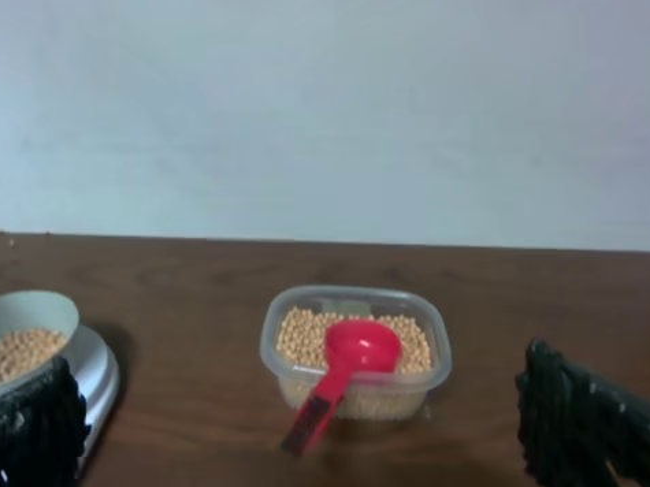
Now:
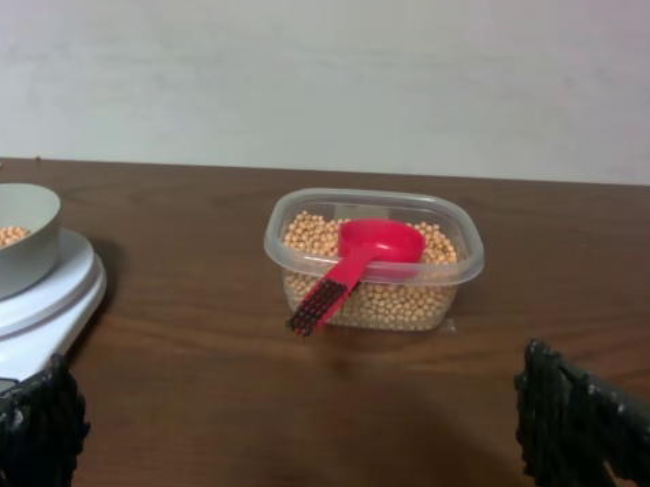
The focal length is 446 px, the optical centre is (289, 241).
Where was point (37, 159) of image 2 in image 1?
[47, 234]
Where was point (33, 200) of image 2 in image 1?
[53, 309]
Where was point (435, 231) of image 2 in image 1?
[412, 324]
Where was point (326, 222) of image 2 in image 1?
[314, 316]
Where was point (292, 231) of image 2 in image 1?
[284, 330]
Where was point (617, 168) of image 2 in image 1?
[585, 234]
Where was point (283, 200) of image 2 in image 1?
[277, 300]
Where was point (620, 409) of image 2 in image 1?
on the gripper
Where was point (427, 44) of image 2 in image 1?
[405, 131]
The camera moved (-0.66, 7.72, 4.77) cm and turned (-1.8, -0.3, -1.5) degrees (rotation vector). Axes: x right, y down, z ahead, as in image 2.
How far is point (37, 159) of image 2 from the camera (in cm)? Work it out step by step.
Match in image 1: (47, 234)
Lens distortion: small
Without the rotation = (47, 234) rotated by (1.8, 0.3, 1.5) degrees = (50, 214)
Shift in y = 214 − 159 = 55 px
Pixels from centre = 214 − 241 = -27 px
Depth = (focal length × move down − pixels from centre × move ahead) ÷ shift = (446 × 7.72 − (-27) × 4.77) ÷ 55 = (3443.12 − (-128.79)) ÷ 55 = 3571.91 ÷ 55 = 64.9 cm
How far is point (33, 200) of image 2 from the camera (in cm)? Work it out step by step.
Match in image 1: (53, 309)
Lens distortion: small
Without the rotation = (53, 309) rotated by (1.8, 0.3, 1.5) degrees = (55, 288)
Shift in y = 288 − 200 = 88 px
Pixels from centre = 288 − 241 = 47 px
Depth = (focal length × move down − pixels from centre × move ahead) ÷ shift = (446 × 7.72 − 47 × 4.77) ÷ 88 = (3443.12 − 224.19) ÷ 88 = 3218.93 ÷ 88 = 36.6 cm
